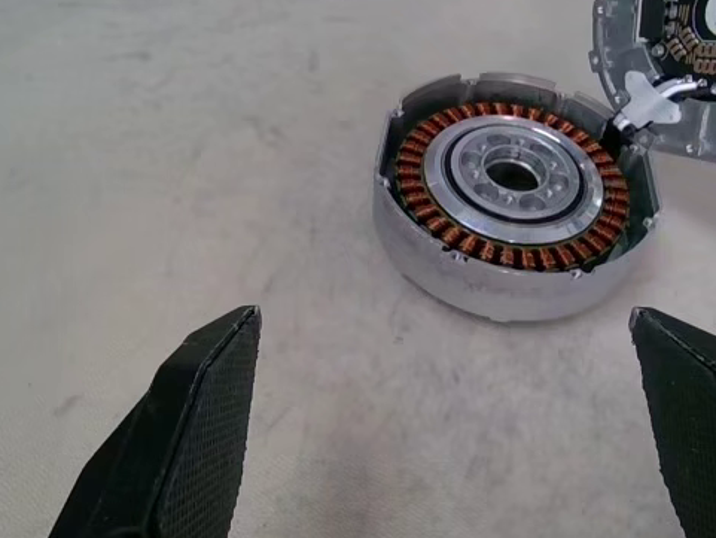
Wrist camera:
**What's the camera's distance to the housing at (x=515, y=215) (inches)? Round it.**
7 in.

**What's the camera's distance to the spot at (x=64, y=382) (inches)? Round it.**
7 in.

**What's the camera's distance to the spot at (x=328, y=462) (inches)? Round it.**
6 in.

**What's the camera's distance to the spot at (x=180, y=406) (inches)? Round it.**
3 in.

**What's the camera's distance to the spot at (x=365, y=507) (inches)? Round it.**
6 in.

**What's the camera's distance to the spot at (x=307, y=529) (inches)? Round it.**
6 in.

